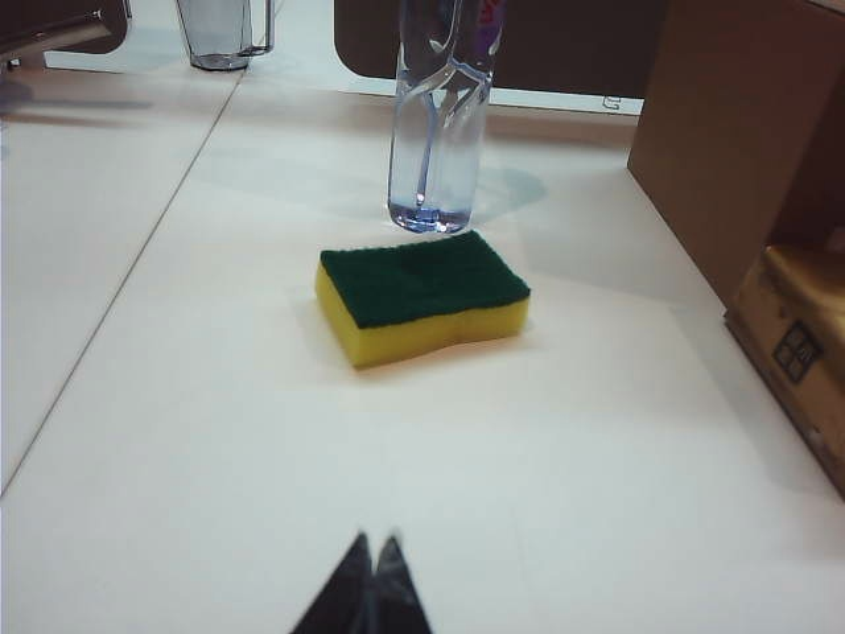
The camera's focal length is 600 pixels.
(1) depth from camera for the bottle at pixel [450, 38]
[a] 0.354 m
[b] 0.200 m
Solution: [a] 0.354 m
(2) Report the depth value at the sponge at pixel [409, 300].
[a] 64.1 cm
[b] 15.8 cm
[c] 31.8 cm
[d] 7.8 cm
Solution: [c] 31.8 cm
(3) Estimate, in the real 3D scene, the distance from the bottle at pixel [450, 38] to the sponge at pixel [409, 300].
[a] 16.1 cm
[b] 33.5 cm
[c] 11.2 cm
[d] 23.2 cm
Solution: [a] 16.1 cm
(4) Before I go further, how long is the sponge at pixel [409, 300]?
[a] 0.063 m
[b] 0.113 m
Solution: [b] 0.113 m
